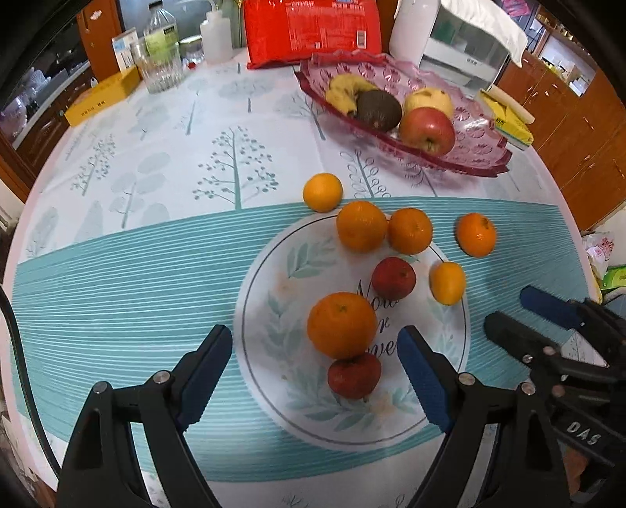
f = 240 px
- Give me the depth of pixel column 192, row 347.
- 16 centimeters
- What is the true 3D distance from the lone mandarin at column 477, row 234 to the tablecloth at column 129, row 273?
- 32 centimeters
- how far away is the yellow apple at column 428, row 101 from the large orange at column 341, row 325
- 29 centimeters
- how far past the small yellow-orange citrus at column 447, row 283 is the banana at column 344, row 91, depth-wise
- 3 centimeters
- What's the range from the camera to the red apple at column 427, row 130?
- 20 centimeters
- Work out how far the avocado at column 378, row 110 is from the camera's viewpoint.
- 21 centimeters
- Q: distance between the small yellow-orange citrus at column 447, row 283 and the banana at column 344, row 91?
- 21 centimeters
